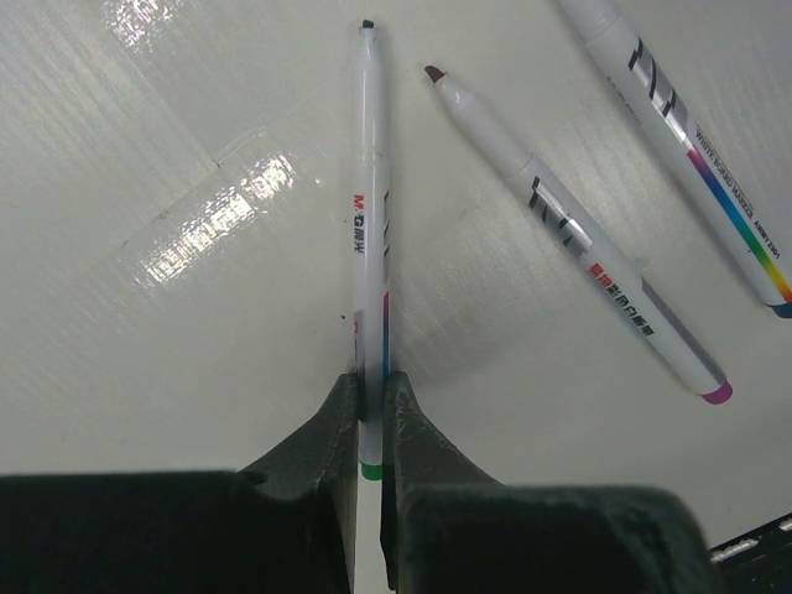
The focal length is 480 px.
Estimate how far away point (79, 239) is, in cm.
12.8
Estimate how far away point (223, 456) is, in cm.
15.8
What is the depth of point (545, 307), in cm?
14.2
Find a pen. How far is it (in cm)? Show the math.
Position in the image: (526, 176)
Endpoints: (563, 245), (592, 220)
Span in the image = sqrt((592 - 563)^2 + (245 - 220)^2) = 38 px
Actual span ≈ 1.0 cm
Depth = focal length * actual span / span in the image = 480 * 1.0 / 38 = 12.6 cm
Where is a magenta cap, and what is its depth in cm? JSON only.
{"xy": [722, 395], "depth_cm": 15.2}
